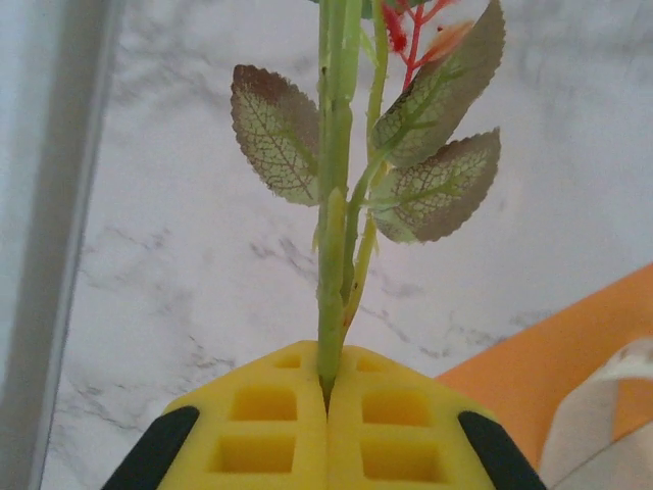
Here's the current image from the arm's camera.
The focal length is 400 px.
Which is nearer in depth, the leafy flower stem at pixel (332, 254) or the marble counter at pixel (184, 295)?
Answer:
the leafy flower stem
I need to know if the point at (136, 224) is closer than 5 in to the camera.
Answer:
no
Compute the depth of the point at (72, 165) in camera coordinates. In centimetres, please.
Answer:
31.0 cm
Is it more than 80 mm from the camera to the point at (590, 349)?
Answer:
yes
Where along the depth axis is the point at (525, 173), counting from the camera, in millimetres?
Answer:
176 mm
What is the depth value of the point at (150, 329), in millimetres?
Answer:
258 mm
